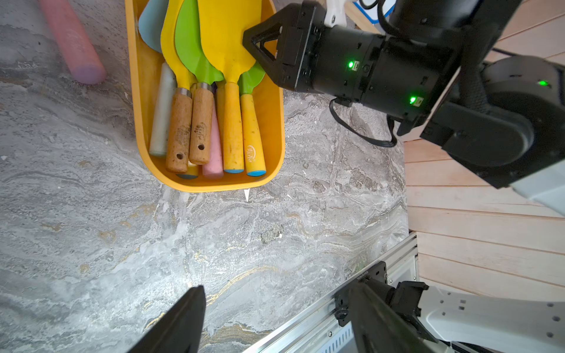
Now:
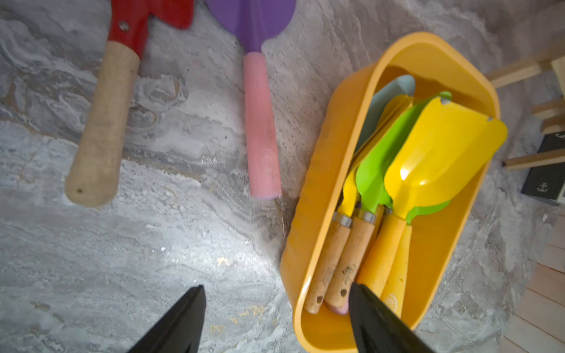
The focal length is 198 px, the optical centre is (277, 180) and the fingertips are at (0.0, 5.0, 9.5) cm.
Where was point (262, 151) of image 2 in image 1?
[65, 32]
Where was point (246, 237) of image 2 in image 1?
[104, 138]
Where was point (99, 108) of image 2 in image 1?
out of view
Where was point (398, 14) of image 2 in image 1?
out of view
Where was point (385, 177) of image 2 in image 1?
[204, 53]
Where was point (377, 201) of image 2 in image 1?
[208, 75]
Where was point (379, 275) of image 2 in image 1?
[231, 131]
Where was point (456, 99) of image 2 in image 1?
out of view
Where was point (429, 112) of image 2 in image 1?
out of view
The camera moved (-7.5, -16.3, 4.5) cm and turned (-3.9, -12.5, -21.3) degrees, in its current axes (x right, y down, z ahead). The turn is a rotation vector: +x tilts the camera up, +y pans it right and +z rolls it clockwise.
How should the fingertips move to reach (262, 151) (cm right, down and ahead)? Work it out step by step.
Same point in image 1: (65, 32)
Lens distortion: small
With the camera's turn undone = (65, 32) rotated by (3.9, 12.5, 21.3) degrees = (190, -19)
Parallax in y = -19 - 151 = -170 px
Pixels from centre = -19 - 180 = -199 px
Depth = (focal length × move down - pixels from centre × move ahead) / parallax = (198 × (-16.3) - (-199) × 4.5) / (-170) = (-3227.4 - (-895.5)) / (-170) = -2331.9 / (-170) = 13.7 cm
Right of the camera = (x - centre x) × depth / focal length = (262 - 277) × 13.7 / 198 = -1.0 cm
Down from the camera = (y - centre y) × depth / focal length = (151 - 180) × 13.7 / 198 = -2.0 cm
From the fingertips = (right, down, depth) - fingertips = (-1.0, -2.0, 13.7) - (0.0, 5.0, 9.5) = (-1.0, -7.0, 4.2) cm
Between the fingers? no
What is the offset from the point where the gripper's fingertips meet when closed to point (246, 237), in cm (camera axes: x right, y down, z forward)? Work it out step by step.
Same point in image 1: (104, 138)
Lens distortion: small
With the camera's turn undone = (104, 138) rotated by (3.9, 12.5, 21.3) degrees = (190, 84)
Parallax in y = 84 - 237 = -153 px
Pixels from centre = 84 - 180 = -96 px
Depth = (focal length × move down - pixels from centre × move ahead) / parallax = (198 × (-16.3) - (-96) × 4.5) / (-153) = (-3227.4 - (-432)) / (-153) = -2795.4 / (-153) = 18.3 cm
Right of the camera ≈ -2.9 cm
Down from the camera ≈ 4.9 cm
From the fingertips = (right, down, depth) - fingertips = (-2.9, 4.9, 18.3) - (0.0, 5.0, 9.5) = (-2.9, -0.1, 8.8) cm
Between the fingers? no
